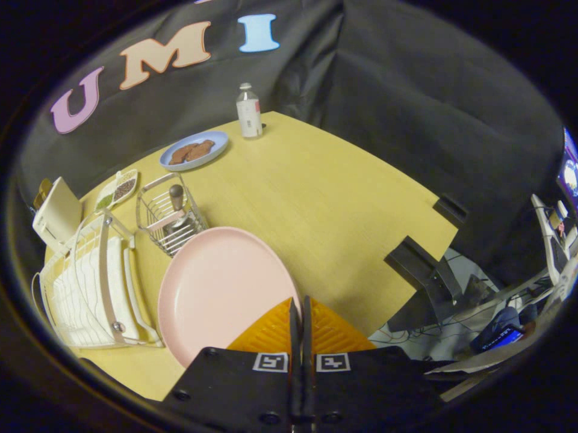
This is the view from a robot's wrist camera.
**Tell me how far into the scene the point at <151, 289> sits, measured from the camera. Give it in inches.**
9.8 inches

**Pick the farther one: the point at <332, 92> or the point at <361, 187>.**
the point at <332, 92>

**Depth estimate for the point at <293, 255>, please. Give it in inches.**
11.6 inches

